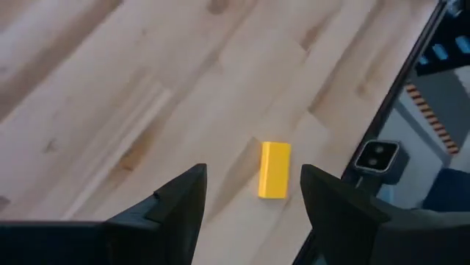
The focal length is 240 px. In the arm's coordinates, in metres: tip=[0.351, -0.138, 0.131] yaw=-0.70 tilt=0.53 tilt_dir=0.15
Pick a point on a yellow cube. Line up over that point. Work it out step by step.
Yellow cube: pixel (276, 150)
Spot straight below the gripper: (195, 159)
Gap right in the image ≈ 0.090 m
Gap up in the image ≈ 0.008 m
Image right, in the arm's axes = (cos(yaw), sin(yaw)) = (cos(-0.70), sin(-0.70)) = (0.765, -0.644)
Image up, in the arm's axes = (-sin(yaw), cos(yaw)) = (0.644, 0.765)
Move = gap right · image right + gap up · image up = 0.090 · (0.765, -0.644) + 0.008 · (0.644, 0.765) = (0.074, -0.052) m
New position = tip + move = (0.351, -0.138) + (0.074, -0.052) = (0.425, -0.190) m
Distance to move = √(0.074² + (-0.052)²) = 0.090 m
Lined up before the move (within 0.02 m)? 0.090 ≥ 0.02, so no
